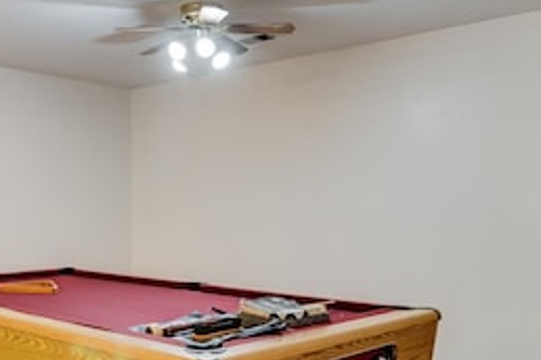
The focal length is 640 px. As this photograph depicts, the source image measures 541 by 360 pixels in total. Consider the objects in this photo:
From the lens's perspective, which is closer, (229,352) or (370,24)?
(229,352)

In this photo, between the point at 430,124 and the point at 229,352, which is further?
the point at 430,124

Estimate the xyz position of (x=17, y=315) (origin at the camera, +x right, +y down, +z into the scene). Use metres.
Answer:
(-0.87, 0.46, 2.05)

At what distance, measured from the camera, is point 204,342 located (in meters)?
1.72

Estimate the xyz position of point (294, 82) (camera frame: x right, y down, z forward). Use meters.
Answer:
(0.13, -0.67, 4.58)

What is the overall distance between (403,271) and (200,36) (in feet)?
6.37

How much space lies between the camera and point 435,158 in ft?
13.3

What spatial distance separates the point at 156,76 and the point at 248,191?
121cm

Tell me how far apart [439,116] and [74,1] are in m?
2.20

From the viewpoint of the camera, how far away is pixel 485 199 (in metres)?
3.88

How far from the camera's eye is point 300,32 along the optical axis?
3943 millimetres

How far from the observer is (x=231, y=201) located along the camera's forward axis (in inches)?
191

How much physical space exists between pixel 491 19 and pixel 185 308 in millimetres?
2475

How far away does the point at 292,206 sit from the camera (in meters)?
4.54

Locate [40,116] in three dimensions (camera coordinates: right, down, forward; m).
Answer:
(-1.80, -0.51, 4.80)

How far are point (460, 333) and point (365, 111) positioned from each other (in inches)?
57.4

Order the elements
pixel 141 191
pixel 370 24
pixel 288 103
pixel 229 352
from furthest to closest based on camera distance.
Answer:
pixel 141 191, pixel 288 103, pixel 370 24, pixel 229 352

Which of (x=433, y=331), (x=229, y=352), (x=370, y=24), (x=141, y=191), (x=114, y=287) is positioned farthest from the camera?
(x=141, y=191)

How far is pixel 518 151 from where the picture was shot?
379 centimetres

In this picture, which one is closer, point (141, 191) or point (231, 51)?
point (231, 51)

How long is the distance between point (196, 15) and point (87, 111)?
250cm

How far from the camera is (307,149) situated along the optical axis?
451cm

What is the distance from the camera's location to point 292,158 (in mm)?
4568
